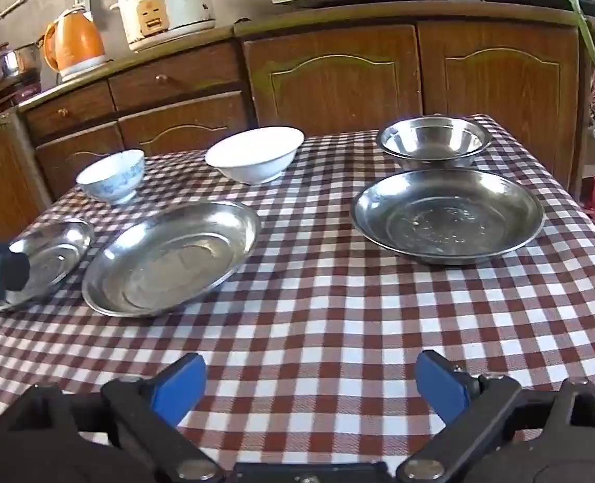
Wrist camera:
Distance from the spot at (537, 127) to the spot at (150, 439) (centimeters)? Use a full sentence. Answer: The vector from the spot at (150, 439) to the spot at (537, 127) has a length of 91.3 cm.
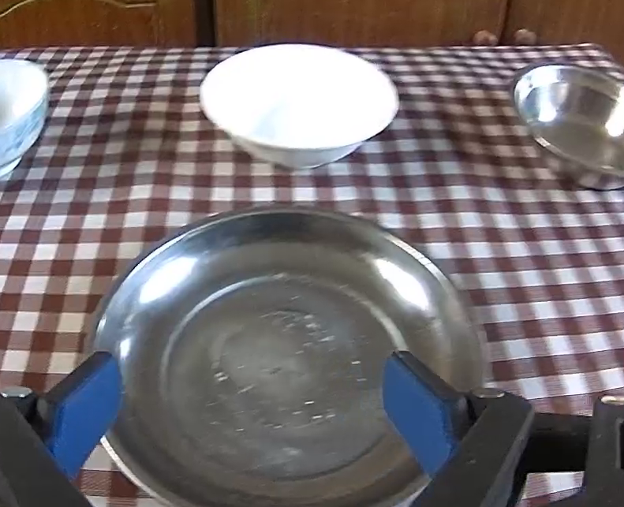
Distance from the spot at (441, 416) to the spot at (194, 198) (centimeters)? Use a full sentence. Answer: The vector from the spot at (194, 198) to the spot at (441, 416) has a length of 34.0 cm.
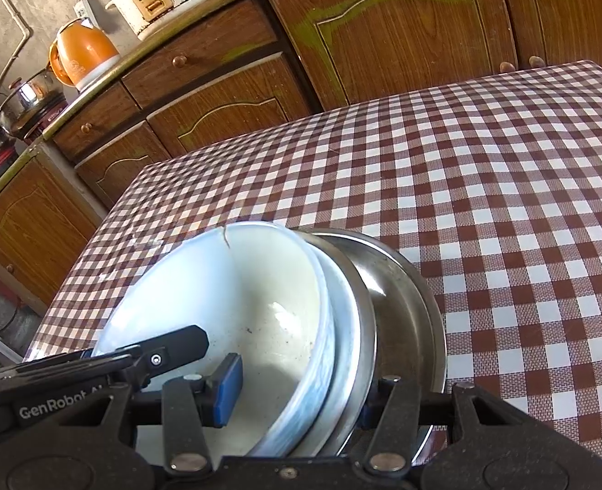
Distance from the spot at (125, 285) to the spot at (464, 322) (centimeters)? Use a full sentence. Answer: The vector from the spot at (464, 322) to the spot at (125, 285) has a length of 36.0 cm.
